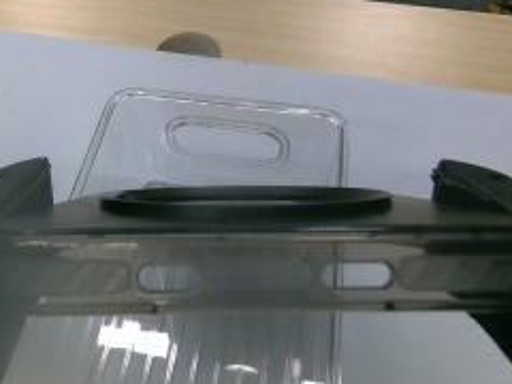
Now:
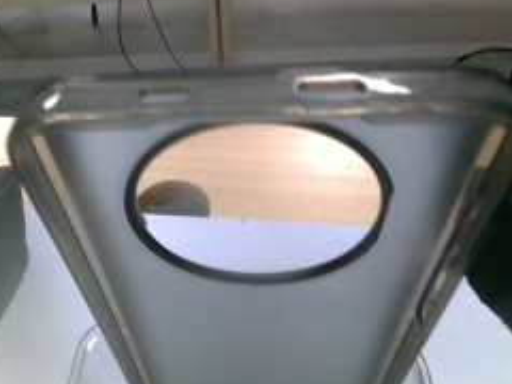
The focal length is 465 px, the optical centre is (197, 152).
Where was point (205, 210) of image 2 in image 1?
[217, 56]
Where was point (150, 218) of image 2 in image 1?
[170, 55]
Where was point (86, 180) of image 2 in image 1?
moved
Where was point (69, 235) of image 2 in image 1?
moved
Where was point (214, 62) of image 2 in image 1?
out of view
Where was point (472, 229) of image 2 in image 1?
on the gripper
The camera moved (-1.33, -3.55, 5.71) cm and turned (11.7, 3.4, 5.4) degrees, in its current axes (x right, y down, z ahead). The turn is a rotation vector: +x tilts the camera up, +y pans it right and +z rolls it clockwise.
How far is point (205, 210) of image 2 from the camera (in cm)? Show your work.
Match in image 1: (217, 56)
Lens distortion: small
With the camera's turn undone = (217, 56) rotated by (-11.7, -3.4, -5.4) degrees = (185, 152)
Parallax in y = 152 - 210 = -58 px
Pixels from centre = 152 - 152 = 0 px
Depth = (focal length * move down - pixels from centre * move ahead) / parallax = (465 * (-3.55) - 0 * 5.71) / (-58) = (-1650.75 - 0) / (-58) = -1650.75 / (-58) = 28.5 cm
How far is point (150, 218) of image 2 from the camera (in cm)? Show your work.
Match in image 1: (170, 55)
Lens distortion: small
With the camera's turn undone = (170, 55) rotated by (-11.7, -3.4, -5.4) degrees = (139, 155)
Parallax in y = 155 - 218 = -63 px
Pixels from centre = 155 - 152 = 3 px
Depth = (focal length * move down - pixels from centre * move ahead) / parallax = (465 * (-3.55) - 3 * 5.71) / (-63) = (-1650.75 - 17.13) / (-63) = -1667.88 / (-63) = 26.5 cm
